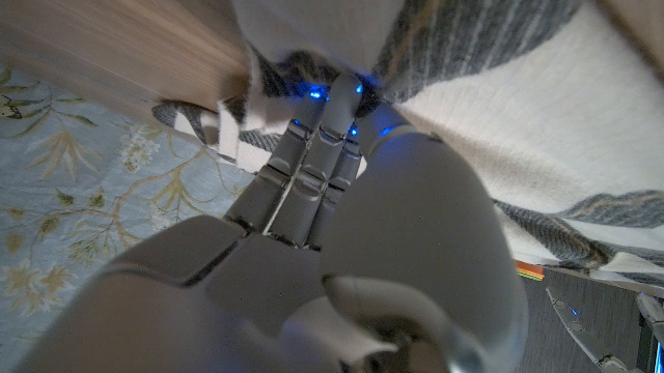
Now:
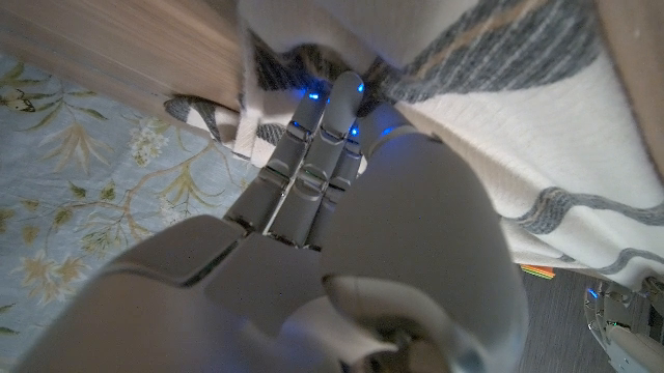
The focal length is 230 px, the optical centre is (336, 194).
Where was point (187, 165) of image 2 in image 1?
[178, 171]
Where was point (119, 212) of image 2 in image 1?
[108, 220]
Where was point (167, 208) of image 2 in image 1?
[157, 215]
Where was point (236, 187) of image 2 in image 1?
[228, 192]
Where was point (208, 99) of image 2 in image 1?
[193, 104]
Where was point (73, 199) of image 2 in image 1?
[60, 207]
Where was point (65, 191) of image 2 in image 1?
[52, 198]
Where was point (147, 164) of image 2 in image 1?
[137, 170]
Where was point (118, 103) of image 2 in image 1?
[108, 109]
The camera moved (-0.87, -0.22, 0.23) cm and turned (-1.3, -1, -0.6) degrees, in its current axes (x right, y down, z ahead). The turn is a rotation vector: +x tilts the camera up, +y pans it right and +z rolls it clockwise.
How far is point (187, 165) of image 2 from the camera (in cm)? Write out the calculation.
In image 1: (178, 171)
Lens distortion: small
Without the rotation = (178, 171) rotated by (1.3, 1, 0.6) degrees = (184, 164)
Disparity in x = 184 - 187 = -3 px, too small to triangulate
Estimated depth: about 58.0 cm
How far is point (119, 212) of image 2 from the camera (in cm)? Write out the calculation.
In image 1: (108, 220)
Lens distortion: small
Without the rotation = (108, 220) rotated by (1.3, 1, 0.6) degrees = (116, 212)
Disparity in x = 116 - 119 = -3 px, too small to triangulate
Estimated depth: about 52.7 cm
